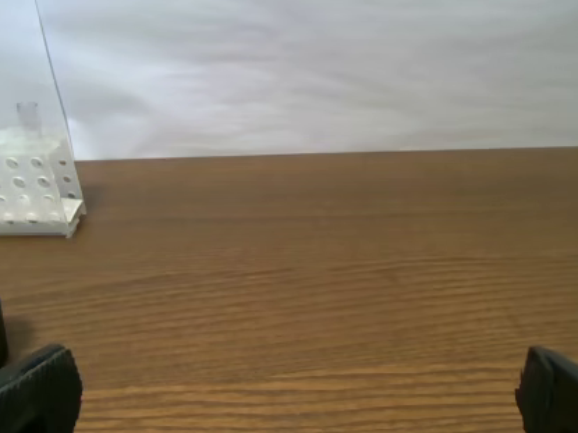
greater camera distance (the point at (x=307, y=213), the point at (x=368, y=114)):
point at (x=368, y=114)
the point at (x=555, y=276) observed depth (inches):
16.1
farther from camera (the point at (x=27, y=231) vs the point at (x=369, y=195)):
point at (x=369, y=195)
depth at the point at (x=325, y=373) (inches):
12.2
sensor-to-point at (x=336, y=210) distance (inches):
19.8
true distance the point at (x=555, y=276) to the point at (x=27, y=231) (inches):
19.9
